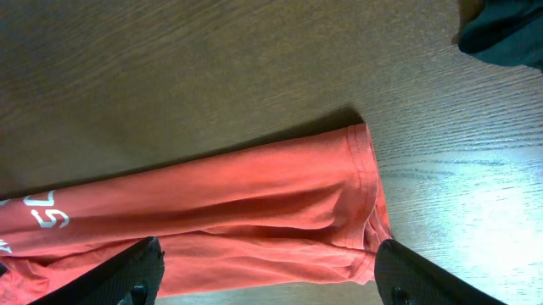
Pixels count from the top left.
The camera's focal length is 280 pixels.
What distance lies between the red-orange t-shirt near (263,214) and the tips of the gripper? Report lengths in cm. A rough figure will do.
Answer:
16 cm away.
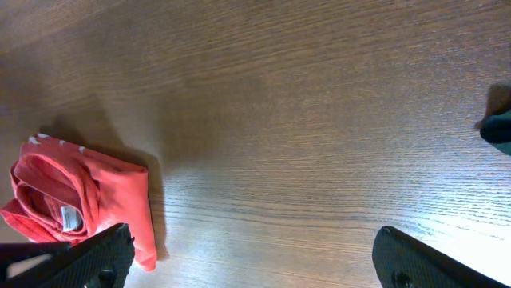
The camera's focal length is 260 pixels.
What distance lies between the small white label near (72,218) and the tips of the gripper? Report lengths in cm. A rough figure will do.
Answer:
36 cm away.
